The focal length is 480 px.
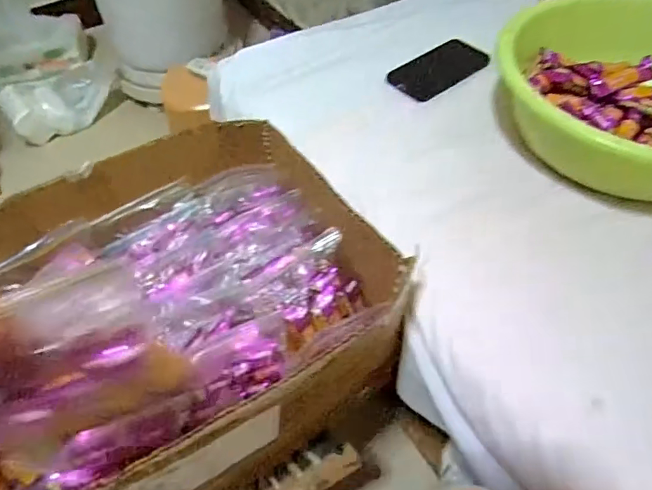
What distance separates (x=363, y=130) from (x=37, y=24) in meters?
1.482

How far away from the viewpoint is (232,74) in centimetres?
71.7

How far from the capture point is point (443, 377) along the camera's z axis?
47.0 cm

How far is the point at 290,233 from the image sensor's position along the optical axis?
543 mm

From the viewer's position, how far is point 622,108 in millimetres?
593

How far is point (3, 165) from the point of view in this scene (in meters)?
1.417

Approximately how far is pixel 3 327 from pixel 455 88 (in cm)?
62.4

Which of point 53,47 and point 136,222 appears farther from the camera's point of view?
point 53,47

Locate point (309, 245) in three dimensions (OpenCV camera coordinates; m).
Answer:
(-0.019, 0.001, 0.534)

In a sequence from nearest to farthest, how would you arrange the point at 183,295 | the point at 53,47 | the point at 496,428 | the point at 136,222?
the point at 496,428 < the point at 183,295 < the point at 136,222 < the point at 53,47

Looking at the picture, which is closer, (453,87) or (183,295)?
(183,295)

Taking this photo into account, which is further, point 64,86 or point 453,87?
point 64,86

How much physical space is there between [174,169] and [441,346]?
13.47 inches

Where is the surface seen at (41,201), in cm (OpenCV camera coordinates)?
(-28.5, -4.4, 48.5)

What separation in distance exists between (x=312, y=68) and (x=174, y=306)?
1.384ft

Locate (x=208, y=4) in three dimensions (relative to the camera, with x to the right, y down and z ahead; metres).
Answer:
(-0.354, -0.722, 1.454)

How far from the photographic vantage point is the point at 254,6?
1489 millimetres

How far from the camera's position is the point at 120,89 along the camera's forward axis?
1483 millimetres

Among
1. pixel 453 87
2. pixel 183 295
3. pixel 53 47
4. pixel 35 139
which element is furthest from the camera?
pixel 53 47

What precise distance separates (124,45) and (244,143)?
3.708ft

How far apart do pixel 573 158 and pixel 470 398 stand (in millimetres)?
298

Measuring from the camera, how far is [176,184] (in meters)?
0.551

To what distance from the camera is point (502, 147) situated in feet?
2.088
